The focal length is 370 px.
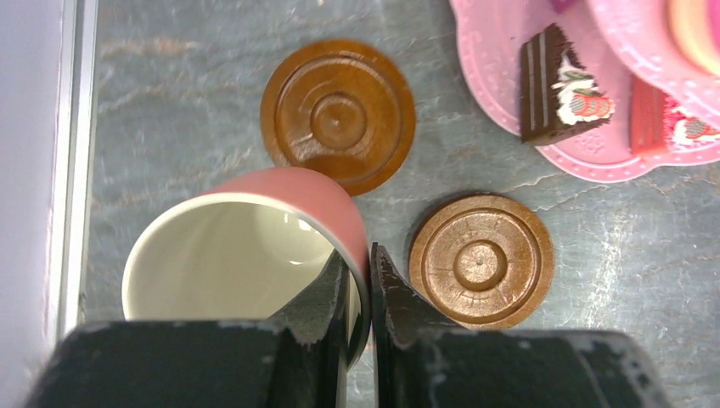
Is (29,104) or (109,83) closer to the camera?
(109,83)

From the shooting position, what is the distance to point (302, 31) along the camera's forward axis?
258 mm

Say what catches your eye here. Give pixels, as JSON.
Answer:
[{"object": "pink mug", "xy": [298, 191]}]

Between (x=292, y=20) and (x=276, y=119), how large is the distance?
7.0 cm

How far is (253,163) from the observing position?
273 mm

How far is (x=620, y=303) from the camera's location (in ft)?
0.949

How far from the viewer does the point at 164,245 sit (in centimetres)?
11.9

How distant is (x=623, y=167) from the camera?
255 mm

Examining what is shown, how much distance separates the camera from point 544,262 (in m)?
0.274

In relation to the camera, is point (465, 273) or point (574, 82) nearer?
point (574, 82)

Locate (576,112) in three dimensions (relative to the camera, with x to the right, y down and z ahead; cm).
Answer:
(12.5, -5.5, 21.5)

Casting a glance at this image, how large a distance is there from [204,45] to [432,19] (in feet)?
0.535

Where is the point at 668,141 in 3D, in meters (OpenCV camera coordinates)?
(0.189, -0.040, 0.227)

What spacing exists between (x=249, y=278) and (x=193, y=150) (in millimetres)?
152

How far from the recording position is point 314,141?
0.866 ft

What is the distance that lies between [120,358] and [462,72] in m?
0.270

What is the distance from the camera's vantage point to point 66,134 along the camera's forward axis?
30.3 cm

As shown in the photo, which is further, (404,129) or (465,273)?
(465,273)
